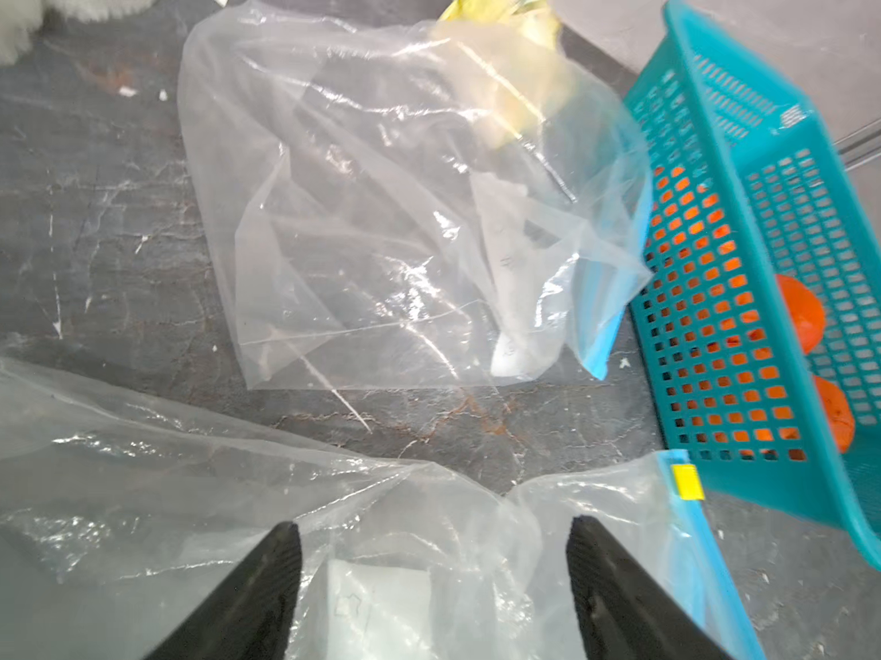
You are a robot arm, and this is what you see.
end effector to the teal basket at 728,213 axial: 18.7 centimeters
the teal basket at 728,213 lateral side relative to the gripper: right
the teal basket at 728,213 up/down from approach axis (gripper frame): 4.0 centimeters up
